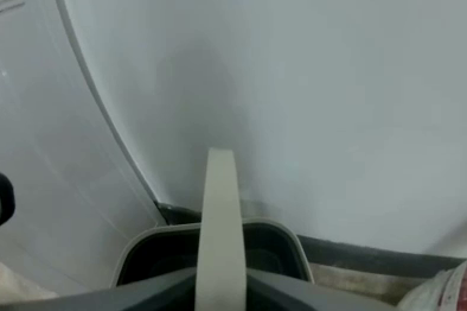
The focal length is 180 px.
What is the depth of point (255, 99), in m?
0.18
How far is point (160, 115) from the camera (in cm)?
24.6
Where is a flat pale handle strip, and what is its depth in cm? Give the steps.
Location: (219, 258)
Opposite edges: (197, 267), (245, 269)
Span in the image = sqrt((245 - 197)^2 + (269 - 267)^2) = 48 px
True span ≈ 2.5 cm
Distance = focal length * true span / span in the image = 180 * 2.5 / 48 = 9.4 cm
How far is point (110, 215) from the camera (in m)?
0.34
